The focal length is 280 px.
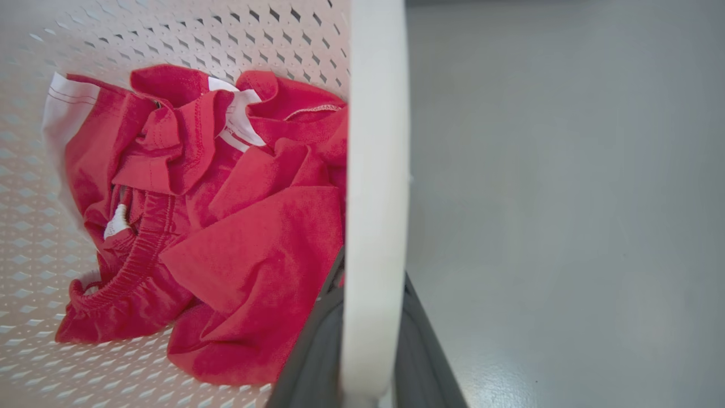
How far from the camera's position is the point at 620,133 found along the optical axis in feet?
0.495

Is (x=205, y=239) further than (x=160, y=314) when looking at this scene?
No

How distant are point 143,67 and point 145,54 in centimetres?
1.3

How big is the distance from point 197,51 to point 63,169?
5.37 inches

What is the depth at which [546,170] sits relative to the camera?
0.161 m

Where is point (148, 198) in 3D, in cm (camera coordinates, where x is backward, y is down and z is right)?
(-18.5, -1.9, -14.5)

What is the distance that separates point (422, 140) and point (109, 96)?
225 mm

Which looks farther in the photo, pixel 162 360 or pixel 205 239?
pixel 162 360

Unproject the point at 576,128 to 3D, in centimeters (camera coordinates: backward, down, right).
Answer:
(-15.7, -5.6, 12.5)

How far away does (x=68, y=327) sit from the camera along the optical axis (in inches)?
7.02

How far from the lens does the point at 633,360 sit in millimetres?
145

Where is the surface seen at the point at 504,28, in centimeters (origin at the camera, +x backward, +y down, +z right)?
(-17.2, -12.6, 9.1)

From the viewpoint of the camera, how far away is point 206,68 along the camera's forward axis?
0.188m

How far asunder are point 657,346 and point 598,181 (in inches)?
3.77

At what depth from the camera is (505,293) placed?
0.534 feet

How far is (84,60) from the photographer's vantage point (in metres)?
0.176

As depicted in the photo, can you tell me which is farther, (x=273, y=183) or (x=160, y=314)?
(x=160, y=314)

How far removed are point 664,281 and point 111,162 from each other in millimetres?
348

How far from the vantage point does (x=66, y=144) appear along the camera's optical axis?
0.197m

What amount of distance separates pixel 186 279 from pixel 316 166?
10.5 cm

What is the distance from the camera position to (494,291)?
0.165m
